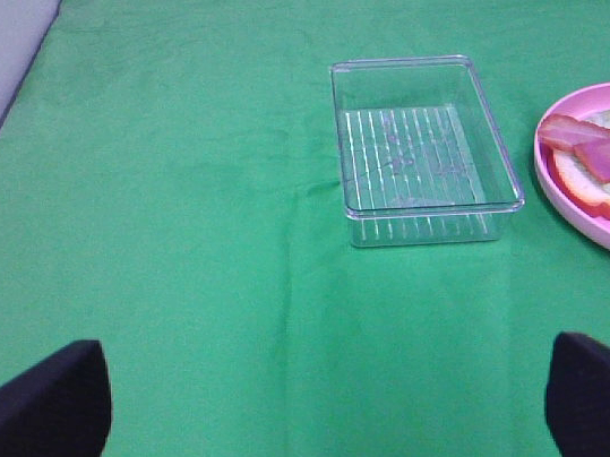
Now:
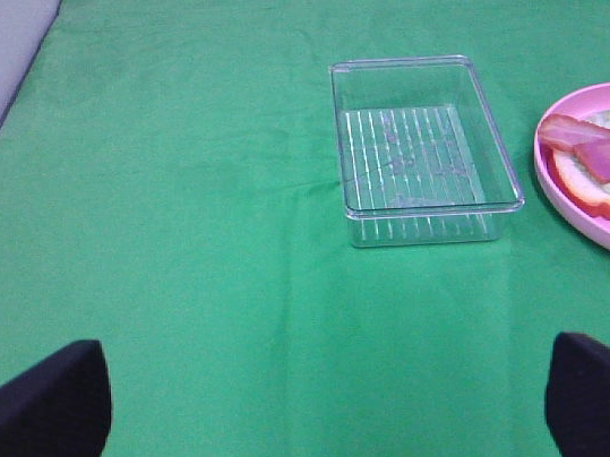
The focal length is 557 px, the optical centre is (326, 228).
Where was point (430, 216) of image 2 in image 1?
[430, 216]
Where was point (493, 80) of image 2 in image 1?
[494, 80]
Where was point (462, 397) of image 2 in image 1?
[462, 397]
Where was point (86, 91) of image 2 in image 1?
[86, 91]
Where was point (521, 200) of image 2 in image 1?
[521, 200]
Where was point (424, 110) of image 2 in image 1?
[424, 110]
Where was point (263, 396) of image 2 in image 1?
[263, 396]
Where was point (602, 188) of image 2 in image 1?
[602, 188]
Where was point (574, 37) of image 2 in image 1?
[574, 37]
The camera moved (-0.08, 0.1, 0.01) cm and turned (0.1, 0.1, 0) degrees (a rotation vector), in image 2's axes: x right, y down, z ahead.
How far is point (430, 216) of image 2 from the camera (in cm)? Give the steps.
Same point in image 1: (430, 216)
Lens distortion: small
Without the rotation = (430, 216) rotated by (-0.1, -0.1, 0) degrees = (429, 217)
Parallax in x = 429 - 430 = -1 px, too small to triangulate
Depth by eye ≈ 41.7 cm
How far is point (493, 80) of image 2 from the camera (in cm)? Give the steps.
Same point in image 1: (494, 80)
Lens distortion: small
Without the rotation = (494, 80) rotated by (-0.1, -0.1, 0) degrees = (493, 81)
Parallax in y = 81 - 80 = 1 px, too small to triangulate
Depth by eye ≈ 58.6 cm
